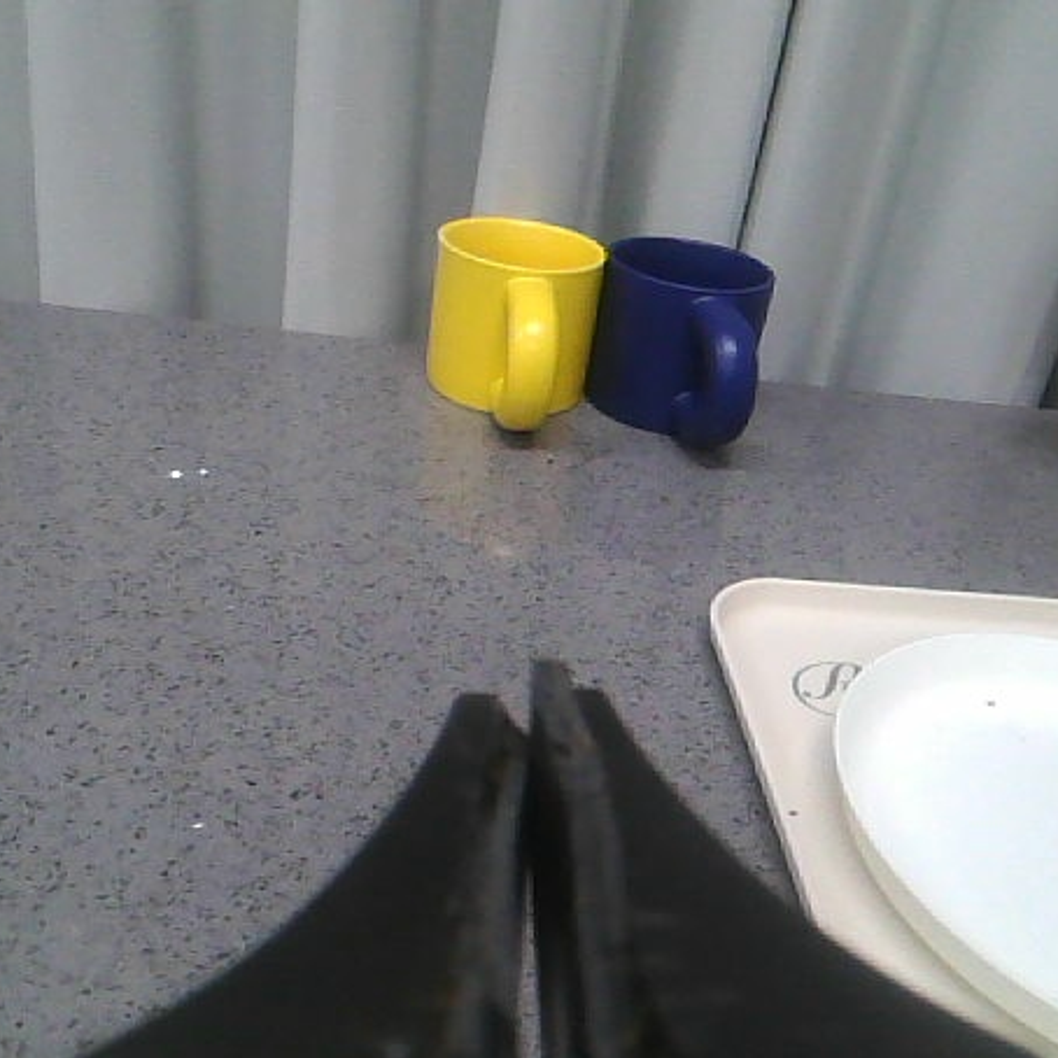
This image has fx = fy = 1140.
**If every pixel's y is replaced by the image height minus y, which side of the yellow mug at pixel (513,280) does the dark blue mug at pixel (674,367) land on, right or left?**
right

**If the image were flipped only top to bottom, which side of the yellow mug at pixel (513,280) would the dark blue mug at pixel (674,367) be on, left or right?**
right

